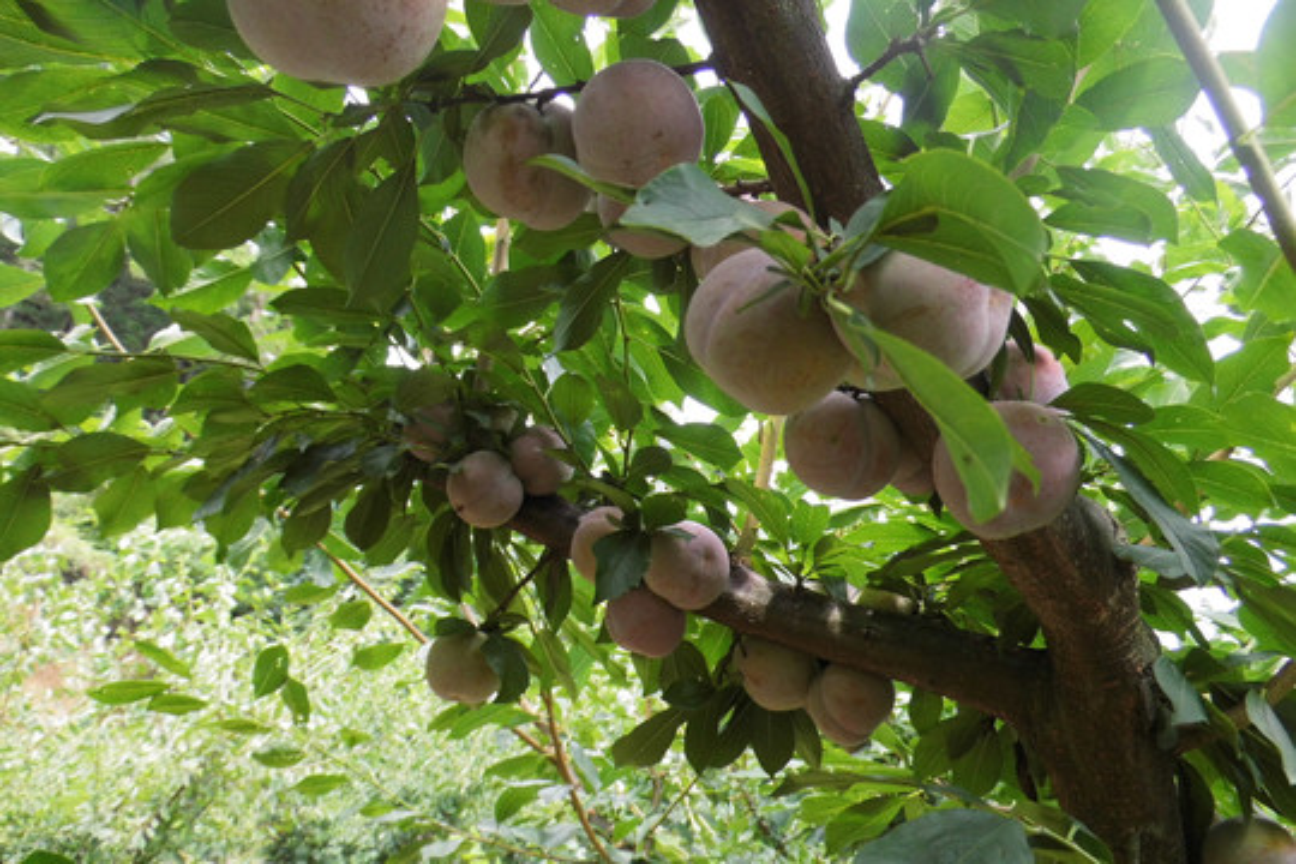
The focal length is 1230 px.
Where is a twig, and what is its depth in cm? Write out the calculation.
Position in the image: (546, 92)
Edge pixels: (428, 106), (714, 66)
Size in pixels = sqrt((714 - 428)**2 + (106 - 66)**2) = 289 px
Real size ~ 12.0 cm
Depth = focal length * real size / size in pixels = 1230 * 12.0 / 289 = 51.1 cm
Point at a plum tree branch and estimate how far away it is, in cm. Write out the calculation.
Position in the image: (850, 632)
Edge pixels: (514, 517), (1038, 694)
Size in pixels = sqrt((1038 - 514)**2 + (694 - 517)**2) = 553 px
Real size ~ 29.5 cm
Depth = focal length * real size / size in pixels = 1230 * 29.5 / 553 = 65.6 cm
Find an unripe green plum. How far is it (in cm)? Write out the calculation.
Position in the image: (764, 337)
Edge pixels: (704, 279), (826, 394)
Size in pixels = sqrt((826 - 704)**2 + (394 - 279)**2) = 168 px
Real size ~ 5.4 cm
Depth = focal length * real size / size in pixels = 1230 * 5.4 / 168 = 39.5 cm
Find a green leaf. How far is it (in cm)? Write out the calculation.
Position in the image: (966, 222)
Edge pixels: (896, 186), (1040, 260)
Size in pixels = sqrt((1040 - 896)**2 + (260 - 186)**2) = 162 px
Real size ~ 4.6 cm
Depth = focal length * real size / size in pixels = 1230 * 4.6 / 162 = 34.9 cm
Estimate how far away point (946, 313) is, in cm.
38.6
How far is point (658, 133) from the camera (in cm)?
46.8
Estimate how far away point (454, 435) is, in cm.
68.3
